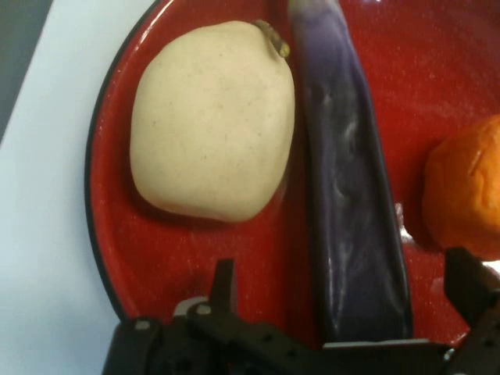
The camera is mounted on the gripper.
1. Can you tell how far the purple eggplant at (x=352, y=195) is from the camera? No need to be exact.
Its depth is about 0.20 metres.
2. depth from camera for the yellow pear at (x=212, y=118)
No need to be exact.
Roughly 0.17 metres from the viewpoint.
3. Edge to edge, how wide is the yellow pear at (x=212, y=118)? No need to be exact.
Roughly 0.06 metres.
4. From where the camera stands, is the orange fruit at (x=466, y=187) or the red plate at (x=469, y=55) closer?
That's the orange fruit.
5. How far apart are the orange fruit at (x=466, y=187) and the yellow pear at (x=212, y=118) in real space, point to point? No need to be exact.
Close to 0.10 metres.
